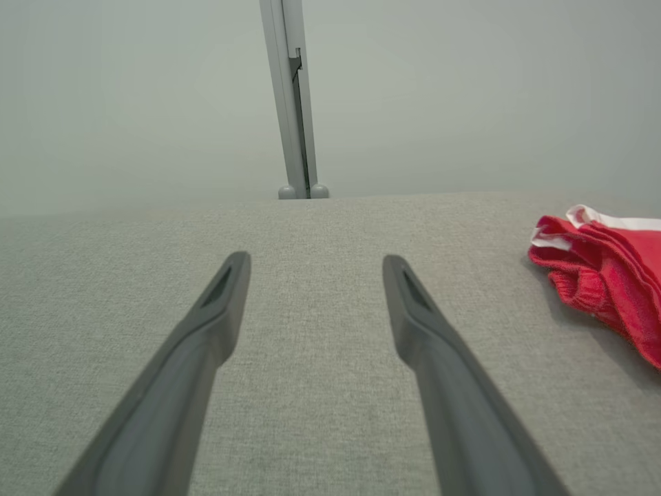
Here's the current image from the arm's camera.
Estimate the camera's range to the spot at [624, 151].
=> It's about 0.615 metres away.
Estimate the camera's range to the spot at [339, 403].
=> It's about 0.196 metres away.
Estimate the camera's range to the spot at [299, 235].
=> It's about 0.343 metres away.
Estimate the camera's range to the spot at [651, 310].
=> It's about 0.190 metres away.
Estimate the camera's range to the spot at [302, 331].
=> It's about 0.237 metres away.
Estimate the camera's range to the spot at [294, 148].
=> It's about 0.666 metres away.
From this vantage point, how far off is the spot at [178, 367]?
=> Its depth is about 0.070 metres.
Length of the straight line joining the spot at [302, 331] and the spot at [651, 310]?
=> Around 0.210 metres.
